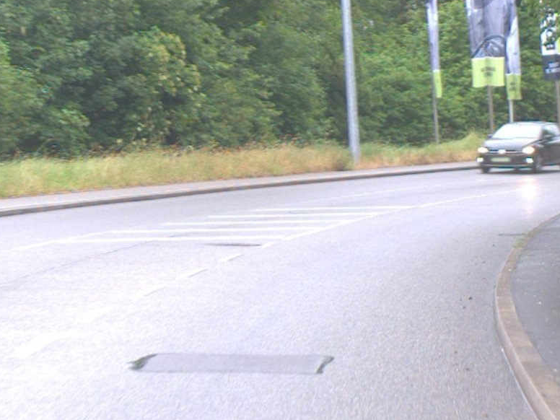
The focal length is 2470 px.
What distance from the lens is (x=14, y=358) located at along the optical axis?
1628 cm

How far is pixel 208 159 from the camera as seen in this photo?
214ft

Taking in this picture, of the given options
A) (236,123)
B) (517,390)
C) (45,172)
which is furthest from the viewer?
(236,123)

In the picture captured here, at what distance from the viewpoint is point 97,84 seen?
2543 inches

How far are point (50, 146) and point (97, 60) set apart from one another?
2.92m

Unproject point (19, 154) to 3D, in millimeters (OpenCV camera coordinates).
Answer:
(-6511, -1360, 61535)

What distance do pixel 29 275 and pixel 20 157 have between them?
36471mm

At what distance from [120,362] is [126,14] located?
1969 inches

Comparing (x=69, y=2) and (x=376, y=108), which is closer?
(x=69, y=2)

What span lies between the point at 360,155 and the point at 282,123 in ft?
16.6

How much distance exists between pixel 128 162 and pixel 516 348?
137 ft

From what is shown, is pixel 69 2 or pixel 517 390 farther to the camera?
pixel 69 2

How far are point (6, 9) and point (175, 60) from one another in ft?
20.4

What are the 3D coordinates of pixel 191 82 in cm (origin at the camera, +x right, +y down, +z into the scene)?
(-238, -343, 6691)

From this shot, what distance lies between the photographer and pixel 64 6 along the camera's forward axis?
6368 cm

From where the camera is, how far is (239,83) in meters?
71.8

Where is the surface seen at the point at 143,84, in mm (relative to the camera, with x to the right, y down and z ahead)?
(-3662, -3345, 66291)

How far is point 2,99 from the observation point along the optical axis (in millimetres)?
58213

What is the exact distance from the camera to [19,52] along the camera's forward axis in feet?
191

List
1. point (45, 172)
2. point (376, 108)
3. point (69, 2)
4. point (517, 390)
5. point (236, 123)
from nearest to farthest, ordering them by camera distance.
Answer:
point (517, 390)
point (45, 172)
point (69, 2)
point (236, 123)
point (376, 108)

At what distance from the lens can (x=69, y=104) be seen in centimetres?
6387

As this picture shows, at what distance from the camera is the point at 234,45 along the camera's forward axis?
74.0 meters
